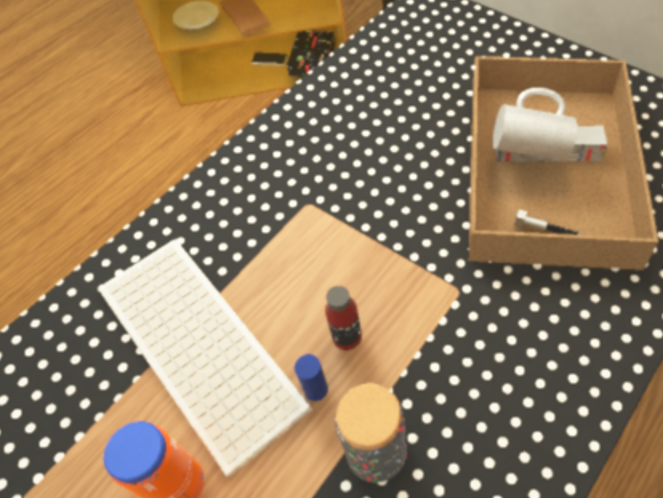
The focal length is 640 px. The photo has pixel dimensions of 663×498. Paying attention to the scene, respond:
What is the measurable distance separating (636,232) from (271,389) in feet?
1.93

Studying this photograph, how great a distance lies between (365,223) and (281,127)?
0.881 ft

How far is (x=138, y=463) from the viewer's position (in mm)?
698

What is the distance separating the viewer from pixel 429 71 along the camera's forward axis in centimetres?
119.5

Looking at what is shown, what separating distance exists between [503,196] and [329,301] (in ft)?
1.23

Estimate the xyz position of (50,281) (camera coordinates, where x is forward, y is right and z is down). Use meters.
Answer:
(2.187, -0.903, 0.101)

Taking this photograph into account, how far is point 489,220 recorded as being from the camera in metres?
0.99

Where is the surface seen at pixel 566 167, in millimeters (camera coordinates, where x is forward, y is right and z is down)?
(1027, 391, -136)

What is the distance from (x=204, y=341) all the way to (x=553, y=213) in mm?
561

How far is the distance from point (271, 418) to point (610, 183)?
0.64 meters

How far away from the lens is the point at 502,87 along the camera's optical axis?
1.14 meters

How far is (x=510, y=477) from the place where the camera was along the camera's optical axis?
781mm

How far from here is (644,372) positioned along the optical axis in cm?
82.7

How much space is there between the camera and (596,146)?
3.271 ft

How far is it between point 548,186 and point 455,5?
1.665 feet

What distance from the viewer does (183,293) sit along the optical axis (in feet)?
3.17

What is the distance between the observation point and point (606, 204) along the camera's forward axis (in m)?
0.98

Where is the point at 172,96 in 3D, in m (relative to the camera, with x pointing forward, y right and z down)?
(2.616, -0.633, -0.611)
